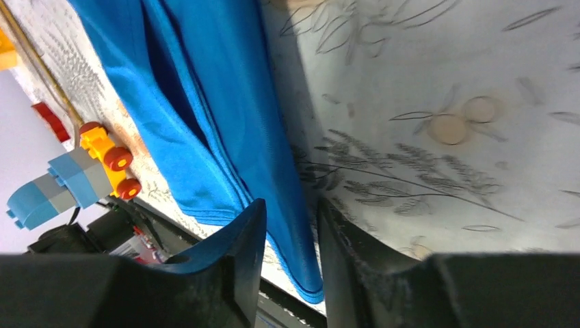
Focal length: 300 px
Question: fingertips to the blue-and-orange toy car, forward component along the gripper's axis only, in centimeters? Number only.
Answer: 11.2

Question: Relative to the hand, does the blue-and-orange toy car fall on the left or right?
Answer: left

